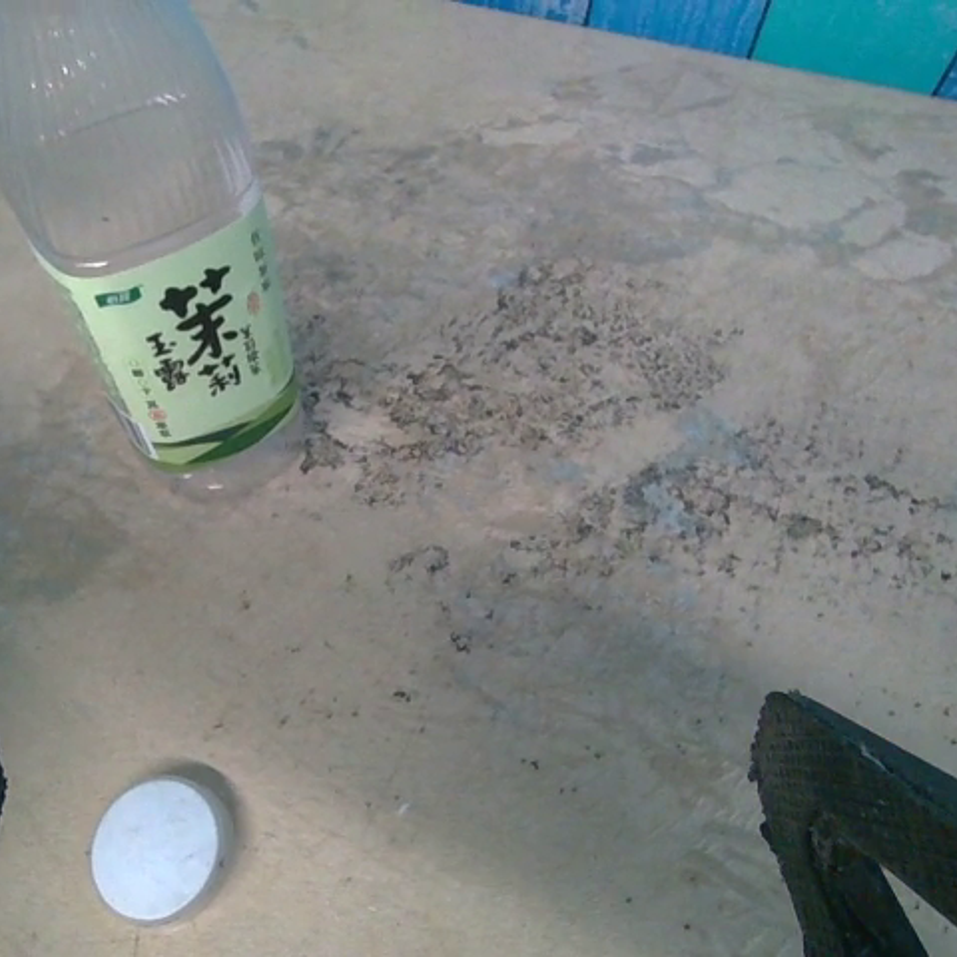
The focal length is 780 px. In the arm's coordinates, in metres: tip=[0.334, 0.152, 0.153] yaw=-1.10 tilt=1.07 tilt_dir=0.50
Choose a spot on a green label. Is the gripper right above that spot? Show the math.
Green label: at (188, 327)
Going straight down, the gripper lands at: (409, 880)
Gap right in the image ≈ -0.055 m
Gap up in the image ≈ 0.126 m
Image right, in the arm's axes = (cos(yaw), sin(yaw)) = (cos(-1.10), sin(-1.10)) = (0.454, -0.891)
Image up, in the arm's axes = (-sin(yaw), cos(yaw)) = (0.891, 0.454)
Move = gap right × image right + gap up × image up = -0.055 × (0.454, -0.891) + 0.126 × (0.891, 0.454) = (0.087, 0.106) m
Target = tip + move = (0.334, 0.152) + (0.087, 0.106) = (0.421, 0.258) m
Distance to move = √(0.087² + 0.106²) = 0.137 m
Lined up (within 0.02 m)? 0.137 ≥ 0.02, so no
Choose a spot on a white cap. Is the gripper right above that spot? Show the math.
White cap: at (160, 842)
Going straight down, the gripper lands at: (409, 880)
Gap right in the image ≈ -0.070 m
Gap up in the image ≈ 0.008 m
Image right, in the arm's axes = (cos(yaw), sin(yaw)) = (cos(-1.10), sin(-1.10)) = (0.454, -0.891)
Image up, in the arm's axes = (-sin(yaw), cos(yaw)) = (0.891, 0.454)
Move = gap right × image right + gap up × image up = -0.070 × (0.454, -0.891) + 0.008 × (0.891, 0.454) = (-0.025, 0.066) m
Target = tip + move = (0.334, 0.152) + (-0.025, 0.066) = (0.309, 0.218) m
Distance to move = √((-0.025)² + 0.066²) = 0.071 m
Lined up (within 0.02 m)? 0.071 ≥ 0.02, so no
